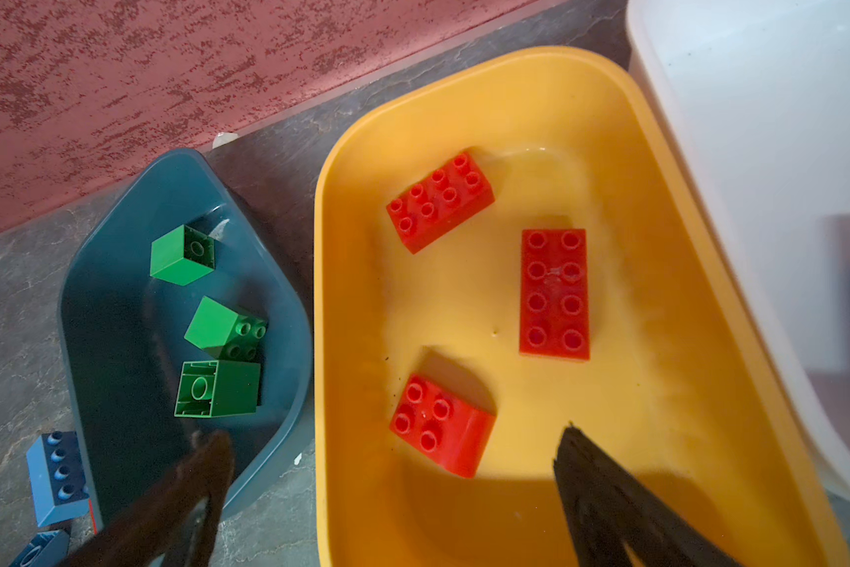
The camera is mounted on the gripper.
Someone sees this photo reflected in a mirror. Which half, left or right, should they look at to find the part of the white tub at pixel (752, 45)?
left
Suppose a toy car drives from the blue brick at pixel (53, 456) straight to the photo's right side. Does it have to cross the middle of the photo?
yes
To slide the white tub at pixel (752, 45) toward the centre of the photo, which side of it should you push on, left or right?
right
